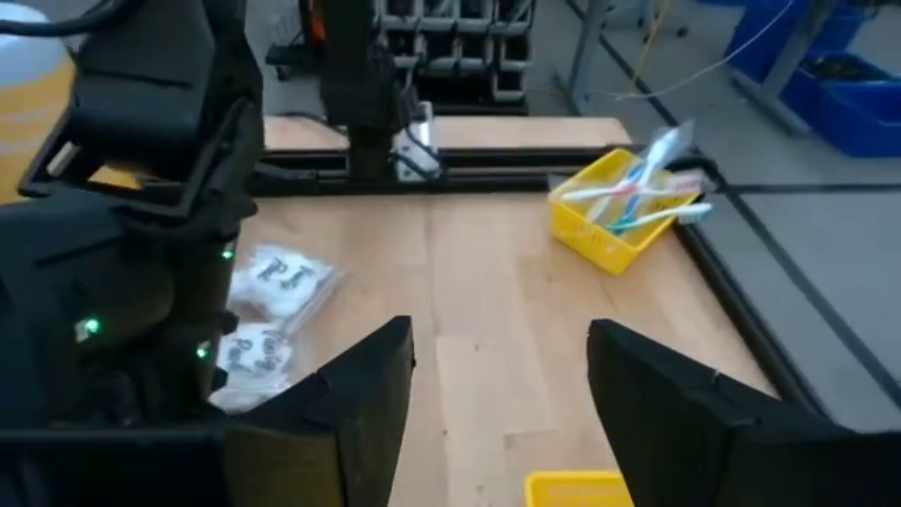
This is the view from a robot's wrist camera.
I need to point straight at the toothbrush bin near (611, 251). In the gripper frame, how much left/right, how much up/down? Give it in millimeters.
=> 153 mm to the right; 106 mm down
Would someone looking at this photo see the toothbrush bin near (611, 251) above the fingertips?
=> yes
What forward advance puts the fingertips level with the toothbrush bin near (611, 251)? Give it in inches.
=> approx. 13.7 in
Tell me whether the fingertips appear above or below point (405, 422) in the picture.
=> above
